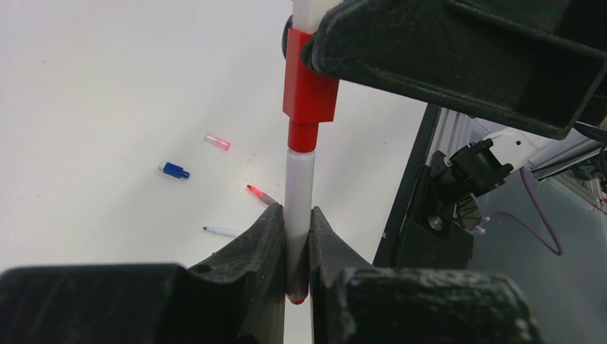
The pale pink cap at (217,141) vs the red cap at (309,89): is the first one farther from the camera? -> Yes.
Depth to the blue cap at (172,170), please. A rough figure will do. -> Around 42 cm.
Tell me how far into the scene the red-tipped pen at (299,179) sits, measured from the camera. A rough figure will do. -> Around 10 cm.
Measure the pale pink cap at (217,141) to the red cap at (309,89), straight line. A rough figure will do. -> Around 42 cm.
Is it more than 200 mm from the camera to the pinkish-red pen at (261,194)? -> Yes.
